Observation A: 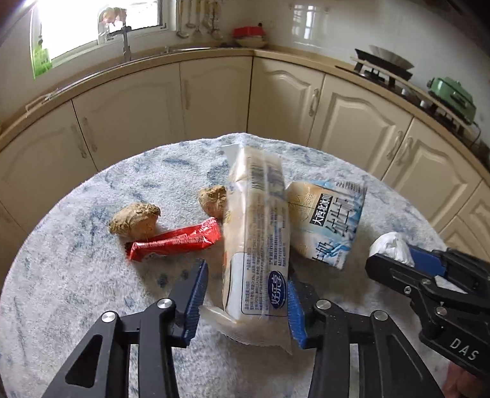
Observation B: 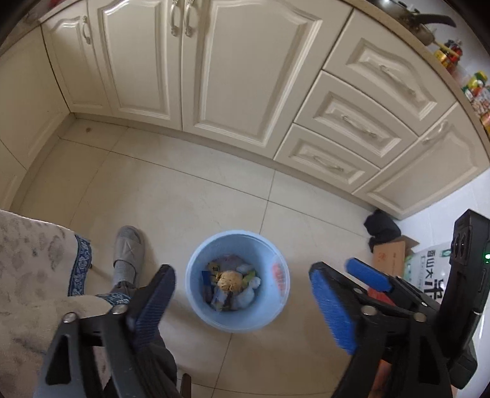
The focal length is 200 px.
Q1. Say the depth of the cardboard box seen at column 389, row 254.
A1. around 0.70 m

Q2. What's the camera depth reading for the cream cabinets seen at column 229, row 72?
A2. around 0.46 m

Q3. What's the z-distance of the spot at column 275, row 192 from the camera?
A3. around 0.79 m

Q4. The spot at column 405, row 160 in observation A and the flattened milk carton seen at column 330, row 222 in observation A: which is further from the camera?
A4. the spot at column 405, row 160 in observation A

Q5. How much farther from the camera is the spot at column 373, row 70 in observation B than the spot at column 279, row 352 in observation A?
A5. 0.22 m

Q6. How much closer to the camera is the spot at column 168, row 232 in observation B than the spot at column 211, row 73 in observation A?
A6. 0.10 m

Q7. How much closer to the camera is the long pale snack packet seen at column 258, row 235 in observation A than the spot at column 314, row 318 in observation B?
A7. 0.50 m

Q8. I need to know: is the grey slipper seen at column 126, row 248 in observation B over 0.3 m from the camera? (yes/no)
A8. yes

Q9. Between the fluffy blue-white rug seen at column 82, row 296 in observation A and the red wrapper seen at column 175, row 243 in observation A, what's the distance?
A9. around 0.10 m

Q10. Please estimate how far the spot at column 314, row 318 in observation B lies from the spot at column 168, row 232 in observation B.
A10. around 0.62 m

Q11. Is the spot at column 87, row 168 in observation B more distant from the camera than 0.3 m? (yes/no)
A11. yes

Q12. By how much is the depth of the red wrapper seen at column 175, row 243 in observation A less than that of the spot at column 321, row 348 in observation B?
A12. 0.44 m

